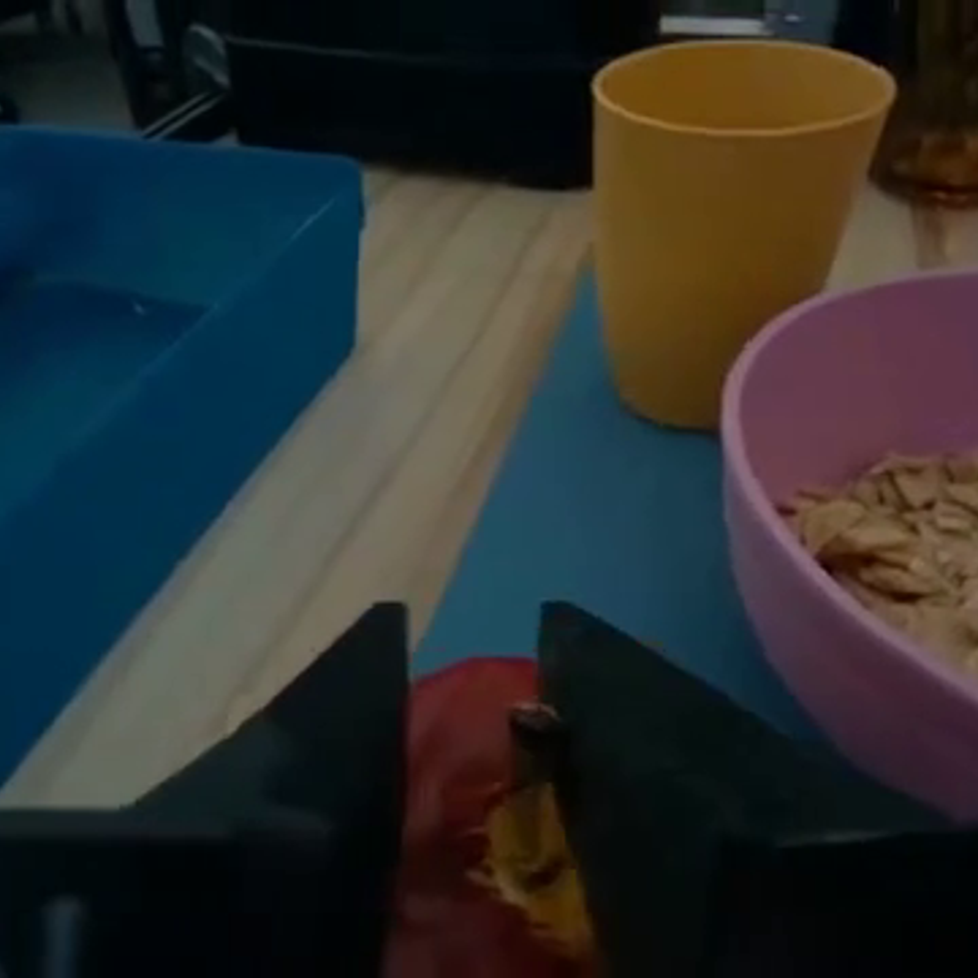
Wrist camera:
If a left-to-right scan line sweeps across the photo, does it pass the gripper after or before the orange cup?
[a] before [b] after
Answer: a
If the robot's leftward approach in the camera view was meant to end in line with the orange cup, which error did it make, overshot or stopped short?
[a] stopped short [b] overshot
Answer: b
